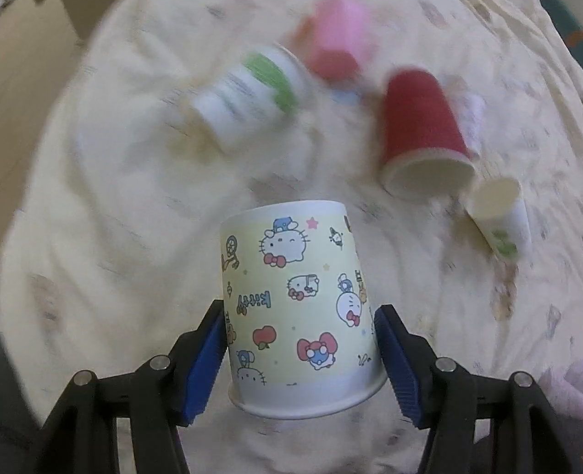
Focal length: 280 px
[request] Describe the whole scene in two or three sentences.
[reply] Two black gripper fingers are around a pale cup printed with cartoon characters. Behind it, several other cups in colours such as green and white, pink and dark red lie scattered on a light cloth with a blurry pattern. A fluffy pale pink item is partly visible at the right edge.
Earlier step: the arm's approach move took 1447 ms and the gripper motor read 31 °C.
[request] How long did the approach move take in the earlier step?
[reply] The approach move took 1447 ms.
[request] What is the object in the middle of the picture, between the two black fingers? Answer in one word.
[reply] Cup
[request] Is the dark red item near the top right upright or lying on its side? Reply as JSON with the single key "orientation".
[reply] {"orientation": "lying on its side"}
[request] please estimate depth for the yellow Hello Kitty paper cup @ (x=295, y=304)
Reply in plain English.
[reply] The camera is 8.6 cm from the yellow Hello Kitty paper cup @ (x=295, y=304).
